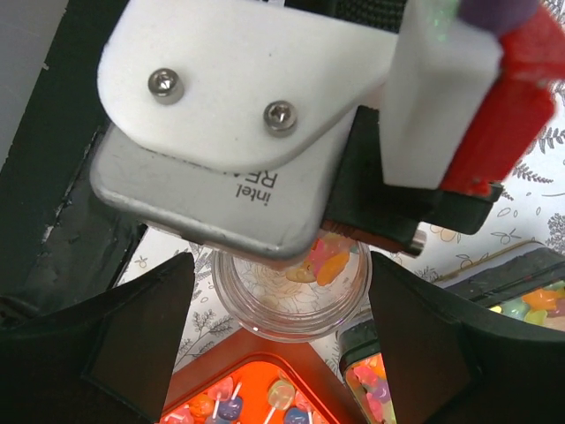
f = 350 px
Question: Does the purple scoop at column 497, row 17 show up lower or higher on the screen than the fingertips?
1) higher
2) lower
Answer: 1)

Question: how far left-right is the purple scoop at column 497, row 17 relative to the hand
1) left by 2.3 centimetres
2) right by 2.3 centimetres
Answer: 2)

